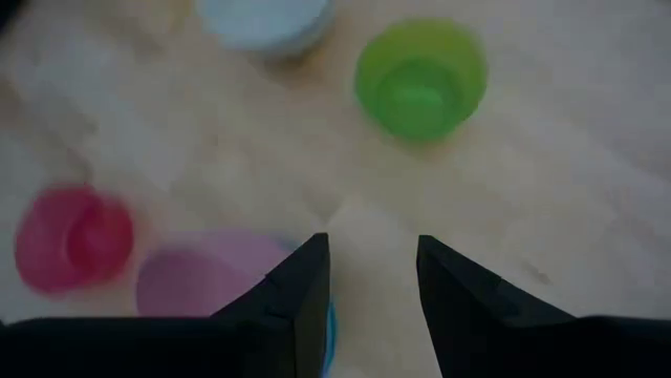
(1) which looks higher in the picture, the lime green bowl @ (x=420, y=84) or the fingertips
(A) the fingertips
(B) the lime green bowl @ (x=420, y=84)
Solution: B
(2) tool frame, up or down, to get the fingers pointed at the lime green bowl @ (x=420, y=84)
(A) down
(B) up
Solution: B
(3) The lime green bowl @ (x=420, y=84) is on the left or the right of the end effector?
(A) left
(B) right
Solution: B
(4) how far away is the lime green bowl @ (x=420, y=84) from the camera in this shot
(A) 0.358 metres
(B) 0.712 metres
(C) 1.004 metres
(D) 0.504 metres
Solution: A
